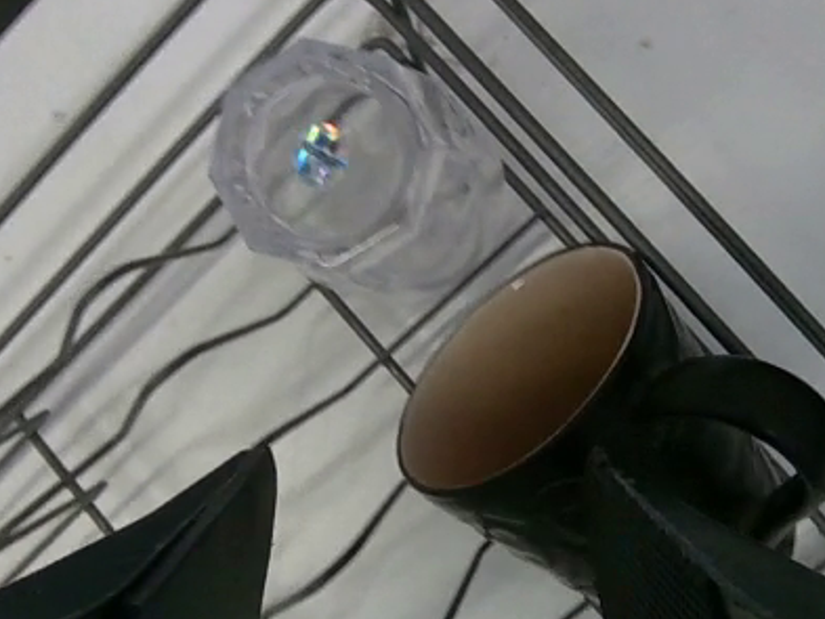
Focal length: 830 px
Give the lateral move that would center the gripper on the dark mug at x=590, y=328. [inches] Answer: 1.3 in to the right
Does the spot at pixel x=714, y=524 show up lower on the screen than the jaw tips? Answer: yes
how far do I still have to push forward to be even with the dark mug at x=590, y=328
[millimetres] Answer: 25 mm
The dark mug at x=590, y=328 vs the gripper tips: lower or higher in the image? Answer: higher
